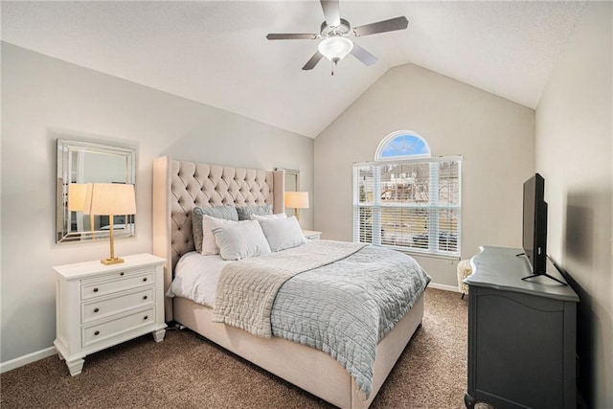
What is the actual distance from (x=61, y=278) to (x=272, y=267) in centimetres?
163

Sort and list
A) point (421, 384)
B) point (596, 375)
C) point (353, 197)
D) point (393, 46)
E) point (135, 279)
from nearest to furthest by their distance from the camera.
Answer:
point (596, 375), point (421, 384), point (135, 279), point (393, 46), point (353, 197)

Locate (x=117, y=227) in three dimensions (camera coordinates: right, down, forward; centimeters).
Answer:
(-186, 23, 276)

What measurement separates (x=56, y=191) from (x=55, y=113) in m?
0.65

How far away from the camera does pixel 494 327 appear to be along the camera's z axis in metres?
1.65

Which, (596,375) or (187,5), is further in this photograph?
(187,5)

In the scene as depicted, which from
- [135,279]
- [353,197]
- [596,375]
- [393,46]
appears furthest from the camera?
[353,197]

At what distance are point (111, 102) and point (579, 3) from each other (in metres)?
3.65

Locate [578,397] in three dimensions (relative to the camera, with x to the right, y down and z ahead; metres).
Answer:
(1.62, 1.15, 1.67)

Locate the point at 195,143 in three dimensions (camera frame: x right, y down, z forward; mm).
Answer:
(-1356, -751, 3445)

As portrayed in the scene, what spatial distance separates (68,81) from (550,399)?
13.4ft

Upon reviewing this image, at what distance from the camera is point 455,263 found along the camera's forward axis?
4.10m

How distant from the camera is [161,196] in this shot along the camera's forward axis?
2.90 metres

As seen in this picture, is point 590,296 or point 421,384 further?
point 421,384

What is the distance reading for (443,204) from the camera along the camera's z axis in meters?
4.22

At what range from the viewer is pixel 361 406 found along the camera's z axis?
5.31ft

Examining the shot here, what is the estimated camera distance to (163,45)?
260 centimetres

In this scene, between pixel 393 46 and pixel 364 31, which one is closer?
pixel 364 31

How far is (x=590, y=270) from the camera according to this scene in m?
1.55

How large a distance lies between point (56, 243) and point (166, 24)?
6.87ft

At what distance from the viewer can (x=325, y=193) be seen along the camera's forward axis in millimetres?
5289

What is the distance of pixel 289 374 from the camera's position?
1908mm

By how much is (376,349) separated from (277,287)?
2.48 feet
